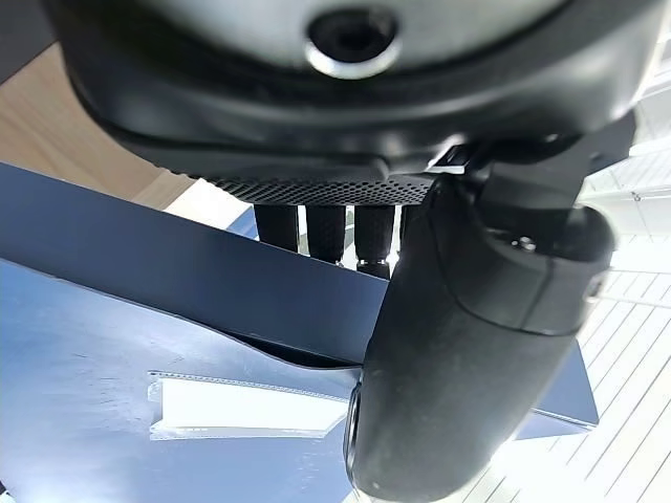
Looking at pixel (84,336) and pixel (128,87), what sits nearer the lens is pixel (128,87).
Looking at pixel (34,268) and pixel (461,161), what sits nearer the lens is pixel (461,161).
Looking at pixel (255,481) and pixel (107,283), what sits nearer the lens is pixel (107,283).
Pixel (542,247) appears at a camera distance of 53 millimeters.
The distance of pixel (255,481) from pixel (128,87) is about 239 millimeters.
